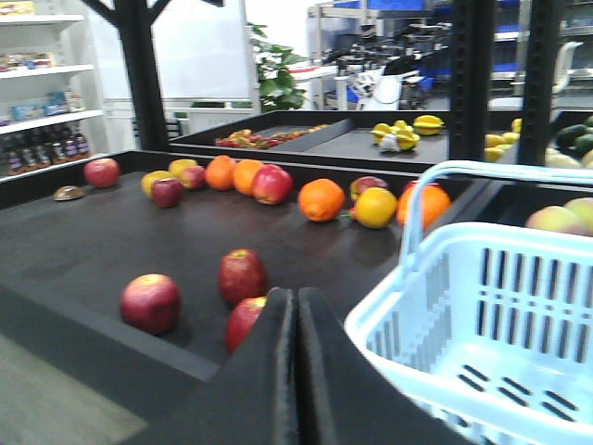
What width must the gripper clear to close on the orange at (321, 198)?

9.4 cm

